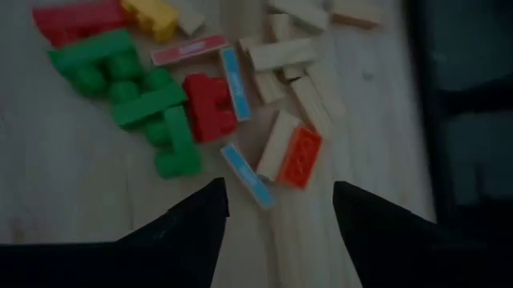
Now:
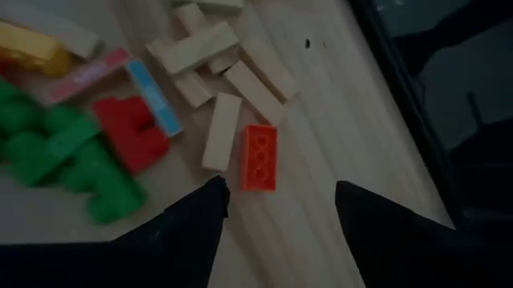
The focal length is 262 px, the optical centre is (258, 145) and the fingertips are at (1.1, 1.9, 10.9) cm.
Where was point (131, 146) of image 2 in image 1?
[209, 119]
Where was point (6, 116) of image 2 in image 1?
[118, 63]
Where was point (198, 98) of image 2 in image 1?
[270, 96]
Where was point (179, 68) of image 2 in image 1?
[263, 67]
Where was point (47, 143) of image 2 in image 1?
[142, 97]
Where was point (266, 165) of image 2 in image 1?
[304, 167]
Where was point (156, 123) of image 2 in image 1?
[232, 106]
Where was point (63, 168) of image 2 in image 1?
[145, 121]
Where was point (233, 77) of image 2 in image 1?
[298, 87]
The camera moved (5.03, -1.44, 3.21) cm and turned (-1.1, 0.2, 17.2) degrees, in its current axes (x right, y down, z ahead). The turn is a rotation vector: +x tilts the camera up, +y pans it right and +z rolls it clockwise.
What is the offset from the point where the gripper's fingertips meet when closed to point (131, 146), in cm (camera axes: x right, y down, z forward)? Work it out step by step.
Same point in image 1: (209, 119)
Lens distortion: small
Corrected for the turn = (209, 119) rotated by (1.1, -0.2, -17.2) degrees = (202, 130)
Shift in x = 202 - 131 = 71 px
Pixels from centre = 202 - 258 = -56 px
Depth = (focal length * move right - pixels from centre * move ahead) / shift = (262 * 5.03 - (-56) * 3.21) / 71 = (1317.86 - (-179.76)) / 71 = 1497.62 / 71 = 21.1 cm
Right of the camera = (x - centre x) * depth / focal length = (131 - 258) * 21.1 / 262 = -10.2 cm
Down from the camera = (y - centre y) * depth / focal length = (146 - 145) * 21.1 / 262 = 0.1 cm
Offset = (right, down, depth) - fingertips = (-10.2, 0.1, 21.1) - (1.1, 1.9, 10.9) = (-11.3, -1.8, 10.2) cm
Between the fingers? no
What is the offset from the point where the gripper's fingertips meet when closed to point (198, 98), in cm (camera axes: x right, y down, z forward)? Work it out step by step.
Same point in image 1: (270, 96)
Lens distortion: small
Corrected for the turn = (270, 96) rotated by (1.1, -0.2, -17.2) degrees = (253, 90)
Shift in x = 253 - 198 = 55 px
Pixels from centre = 253 - 258 = -5 px
Depth = (focal length * move right - pixels from centre * move ahead) / shift = (262 * 5.03 - (-5) * 3.21) / 55 = (1317.86 - (-16.05)) / 55 = 1333.91 / 55 = 24.3 cm
Right of the camera = (x - centre x) * depth / focal length = (198 - 258) * 24.3 / 262 = -5.6 cm
Down from the camera = (y - centre y) * depth / focal length = (98 - 145) * 24.3 / 262 = -4.4 cm
Offset = (right, down, depth) - fingertips = (-5.6, -4.4, 24.3) - (1.1, 1.9, 10.9) = (-6.7, -6.3, 13.4) cm
Between the fingers? no
